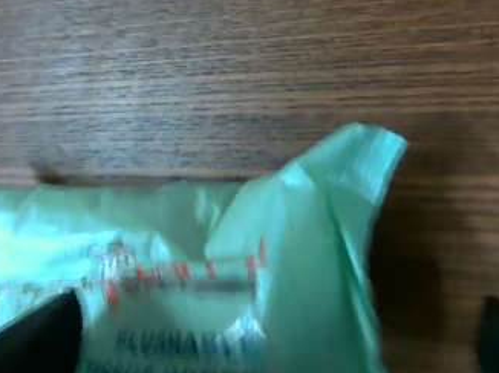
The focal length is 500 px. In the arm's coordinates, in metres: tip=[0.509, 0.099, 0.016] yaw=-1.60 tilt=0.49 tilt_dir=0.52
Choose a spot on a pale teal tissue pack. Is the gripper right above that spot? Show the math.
Pale teal tissue pack: at (211, 268)
Going straight down, the gripper lands at: (278, 320)
Error right in the image ≈ -0.010 m
Error up in the image ≈ 0.012 m
Image right, in the arm's axes = (cos(yaw), sin(yaw)) = (cos(-1.60), sin(-1.60)) = (-0.029, -1.000)
Image up, in the arm's axes = (-sin(yaw), cos(yaw)) = (1.000, -0.029)
Move = error right × image right + error up × image up = -0.010 × (-0.029, -1.000) + 0.012 × (1.000, -0.029) = (0.012, 0.010) m
New position = tip + move = (0.509, 0.099) + (0.012, 0.010) = (0.521, 0.109) m
Length of the move = √(0.012² + 0.010²) = 0.016 m
Lined up (within 0.02 m)? 0.016 < 0.02, so yes
